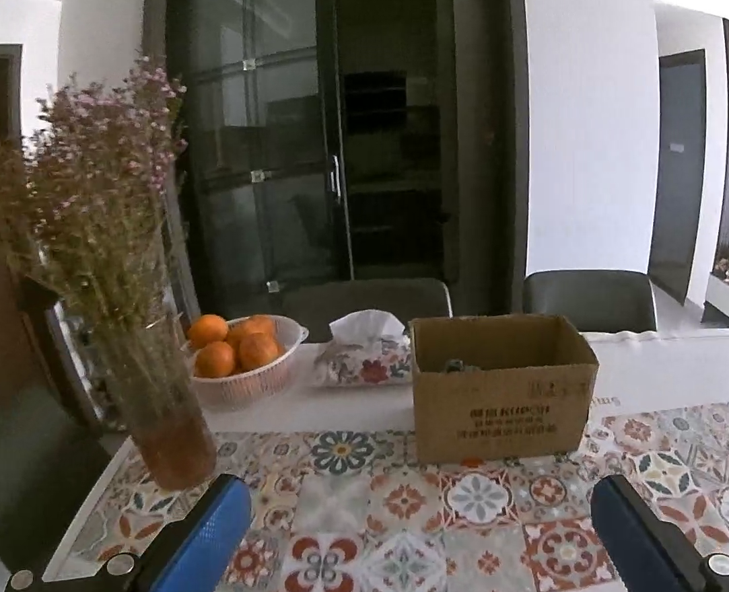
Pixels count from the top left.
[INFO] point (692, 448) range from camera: 0.45 metres
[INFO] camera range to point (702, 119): 2.12 metres
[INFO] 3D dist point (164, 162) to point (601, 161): 1.58 metres
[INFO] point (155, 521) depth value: 0.46 metres
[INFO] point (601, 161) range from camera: 1.42 metres
